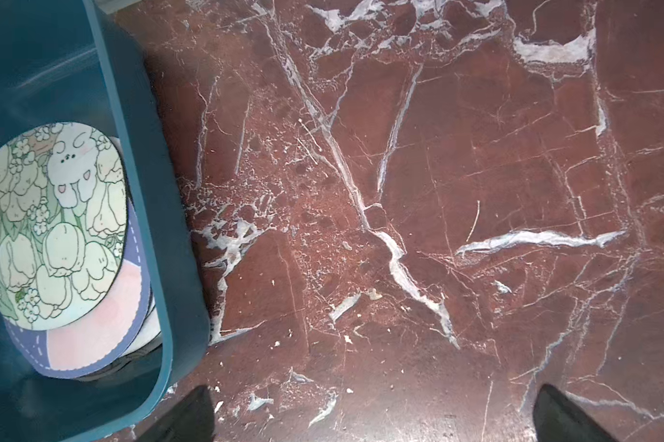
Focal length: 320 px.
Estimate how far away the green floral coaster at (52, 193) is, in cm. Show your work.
True span ≈ 17.8 cm
Edge pixels: (50, 124), (50, 328)
Span in the image = 328 − 124 = 204 px
Depth = focal length × true span / span in the image = 320 × 17.8 / 204 = 27.9 cm
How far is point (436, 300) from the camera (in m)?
0.273
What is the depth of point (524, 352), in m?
0.260
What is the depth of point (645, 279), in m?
0.251
